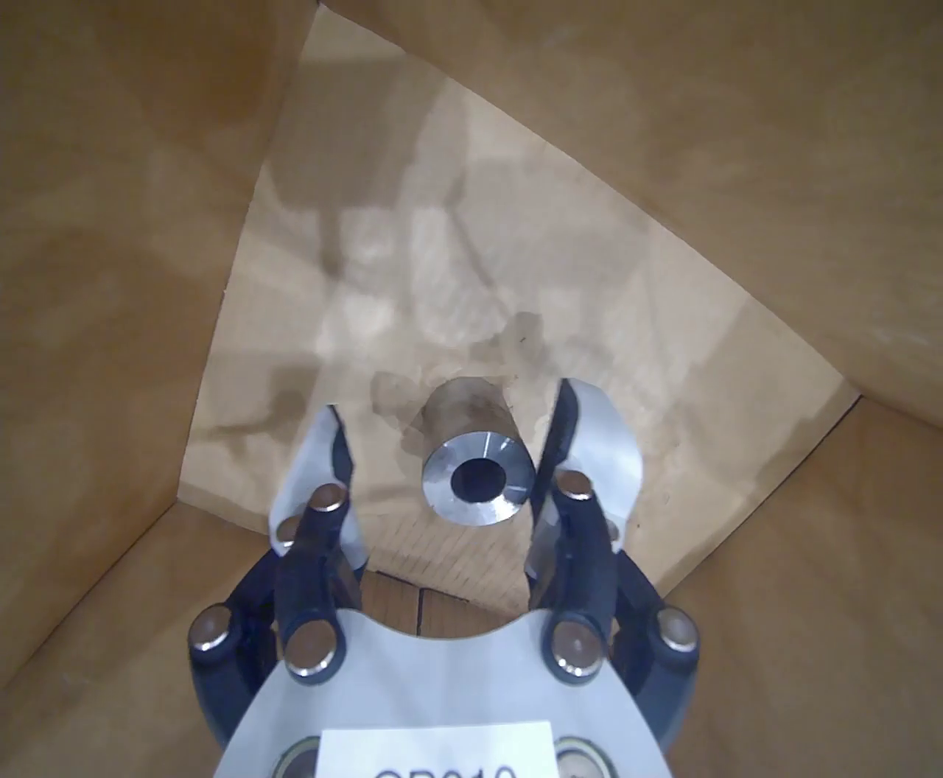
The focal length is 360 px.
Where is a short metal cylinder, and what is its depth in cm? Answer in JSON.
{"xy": [477, 480], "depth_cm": 11.5}
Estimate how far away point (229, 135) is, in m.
0.10
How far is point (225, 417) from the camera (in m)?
0.17
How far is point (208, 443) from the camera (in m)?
0.17
